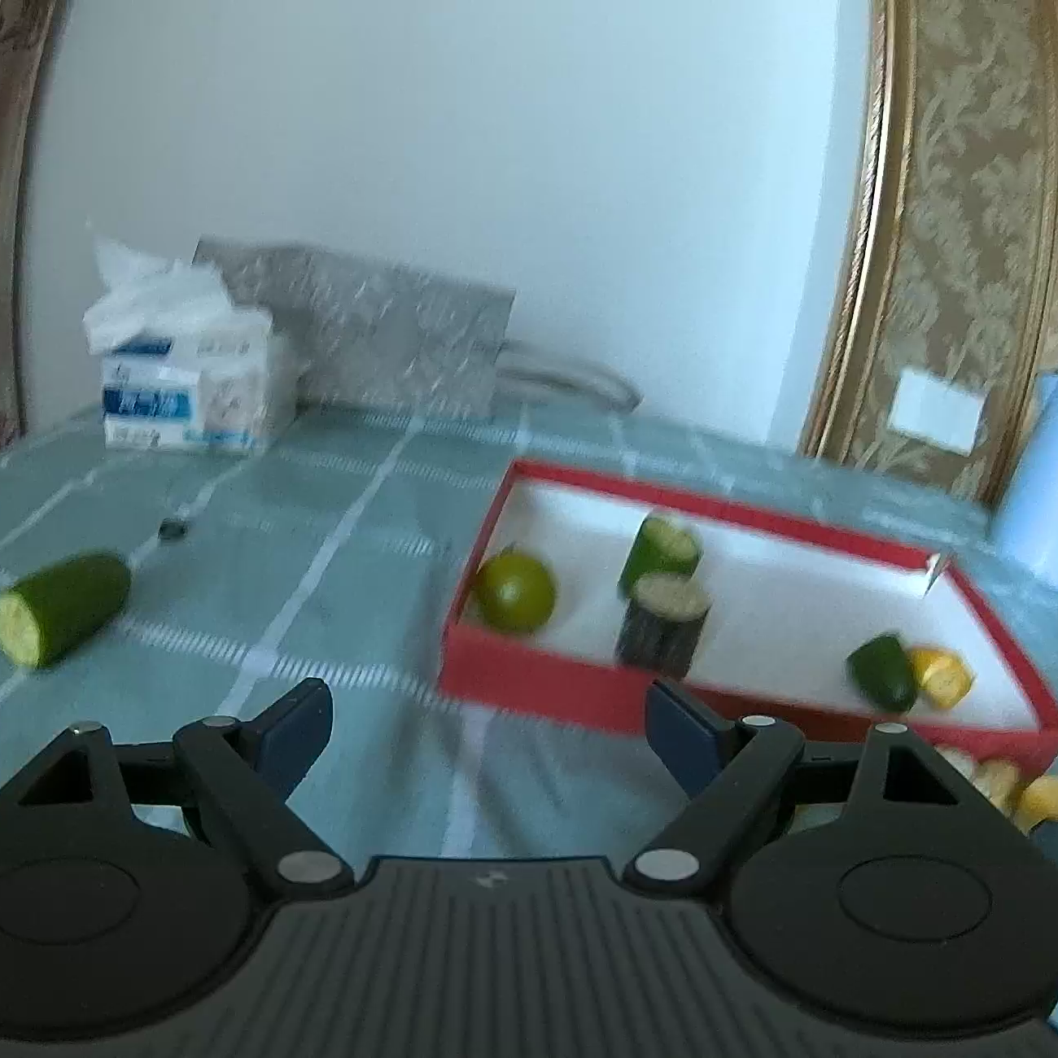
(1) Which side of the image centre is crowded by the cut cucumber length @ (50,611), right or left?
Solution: left
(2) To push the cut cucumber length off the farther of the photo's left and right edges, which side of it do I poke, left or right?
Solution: left
